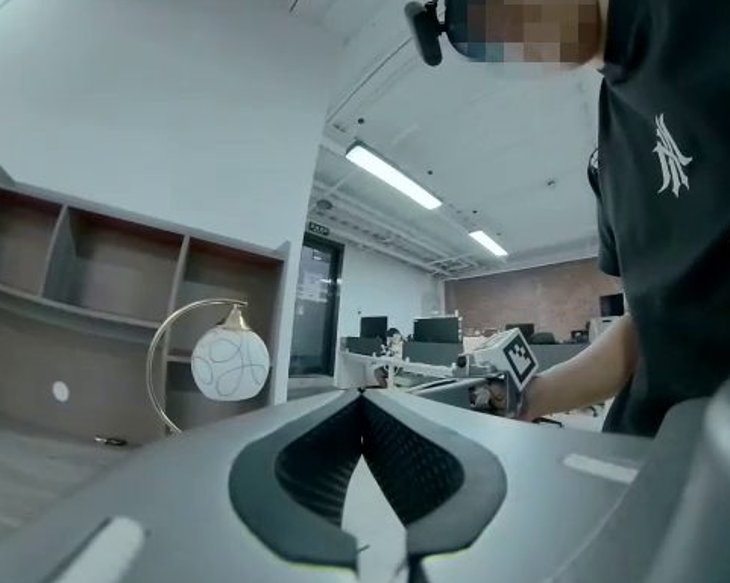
### Depth estimate for the spot at <269, 304>, please.
0.65 m, roughly.

### Let me know the depth of the spot at <346, 114>.
Maybe 1.70 m.

### How far off is the spot at <383, 252> from whoever took this picture?
Somewhere near 4.77 m.

### Now determine: the spot at <255, 219> or the spot at <457, 222>, which is farther from the camera?
The spot at <457, 222> lies farther out.

### Between the spot at <431, 88> and the spot at <536, 293>, which is further from where the shot was taken?
My answer is the spot at <536, 293>.

